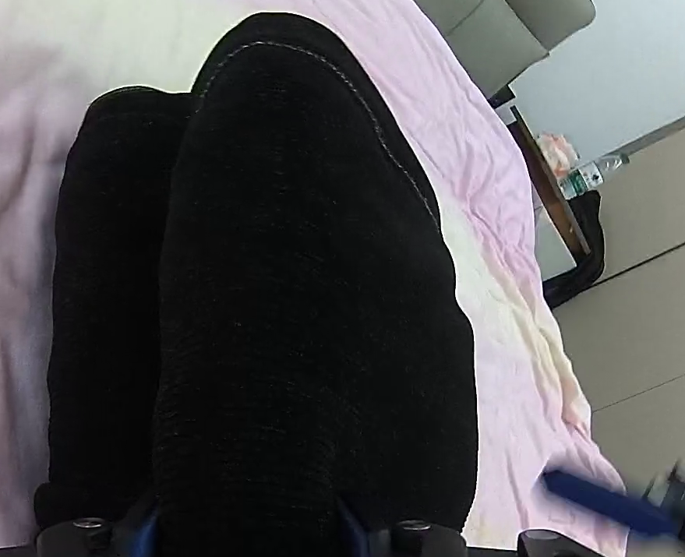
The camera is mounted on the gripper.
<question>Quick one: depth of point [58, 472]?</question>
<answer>15.6 centimetres</answer>
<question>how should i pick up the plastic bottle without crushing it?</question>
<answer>grip it gently around the middle</answer>
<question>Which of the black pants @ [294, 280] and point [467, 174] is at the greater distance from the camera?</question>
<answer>Point [467, 174]</answer>
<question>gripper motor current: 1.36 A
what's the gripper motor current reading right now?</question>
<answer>1.36 A</answer>
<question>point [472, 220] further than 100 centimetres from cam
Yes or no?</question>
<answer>No</answer>
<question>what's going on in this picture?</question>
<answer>a dark folded garment lies on a bed with pink and pale yellow bedding, with a clear bottle and some other bits off to the right.</answer>
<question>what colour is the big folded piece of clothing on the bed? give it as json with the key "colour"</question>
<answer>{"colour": "black"}</answer>
